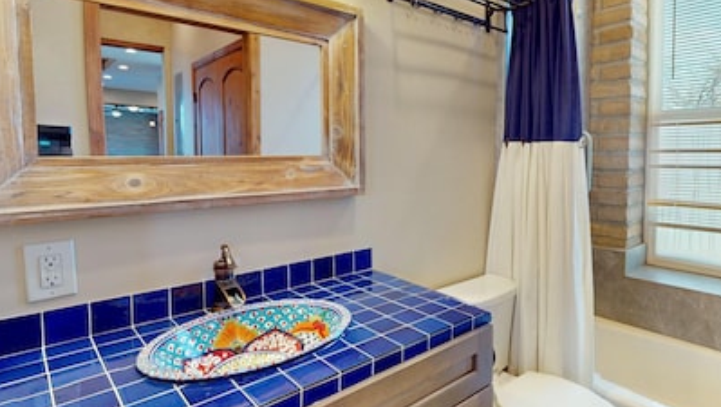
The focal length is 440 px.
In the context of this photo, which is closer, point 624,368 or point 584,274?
point 584,274

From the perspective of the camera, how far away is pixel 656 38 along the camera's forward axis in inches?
80.4

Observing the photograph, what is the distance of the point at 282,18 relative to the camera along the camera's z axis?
4.23 ft

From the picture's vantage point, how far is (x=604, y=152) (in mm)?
2154

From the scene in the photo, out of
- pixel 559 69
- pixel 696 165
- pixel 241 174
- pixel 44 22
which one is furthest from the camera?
pixel 696 165

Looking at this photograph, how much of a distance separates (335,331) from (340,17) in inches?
36.1

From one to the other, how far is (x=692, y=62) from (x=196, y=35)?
2222 mm

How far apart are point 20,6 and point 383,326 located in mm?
1018

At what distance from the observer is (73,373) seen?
98 cm

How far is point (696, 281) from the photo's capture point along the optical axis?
6.30ft

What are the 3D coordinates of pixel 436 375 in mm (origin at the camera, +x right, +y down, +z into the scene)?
(186, 391, 1027)

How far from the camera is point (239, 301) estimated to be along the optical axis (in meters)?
1.26

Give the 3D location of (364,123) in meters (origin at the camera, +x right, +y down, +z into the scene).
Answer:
(0.03, -0.26, 1.44)

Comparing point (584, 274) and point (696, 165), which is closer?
point (584, 274)

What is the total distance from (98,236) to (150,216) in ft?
0.35

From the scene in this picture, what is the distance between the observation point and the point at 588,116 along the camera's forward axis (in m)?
2.20

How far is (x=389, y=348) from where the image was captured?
3.17ft

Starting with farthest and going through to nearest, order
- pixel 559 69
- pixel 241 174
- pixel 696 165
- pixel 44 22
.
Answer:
pixel 696 165, pixel 559 69, pixel 241 174, pixel 44 22

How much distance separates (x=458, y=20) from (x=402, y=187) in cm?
72

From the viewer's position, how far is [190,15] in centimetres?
118

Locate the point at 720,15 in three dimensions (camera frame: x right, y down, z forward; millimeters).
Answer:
(1741, -910, 1775)

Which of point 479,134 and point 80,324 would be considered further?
point 479,134

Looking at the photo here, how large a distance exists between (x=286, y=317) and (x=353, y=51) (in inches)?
31.7
